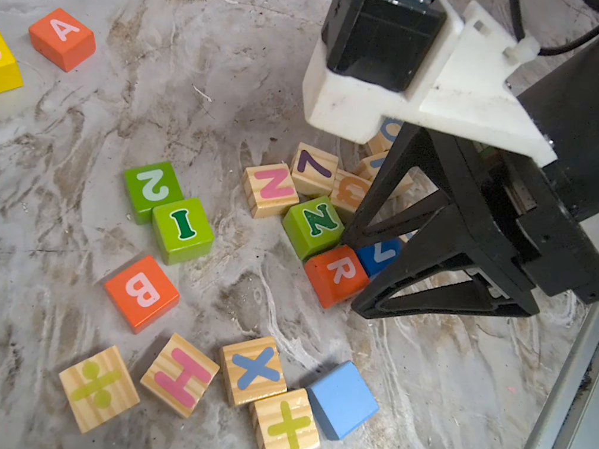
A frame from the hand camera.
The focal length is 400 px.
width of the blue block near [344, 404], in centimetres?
3.4 centimetres
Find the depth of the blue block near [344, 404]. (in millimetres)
218 millimetres
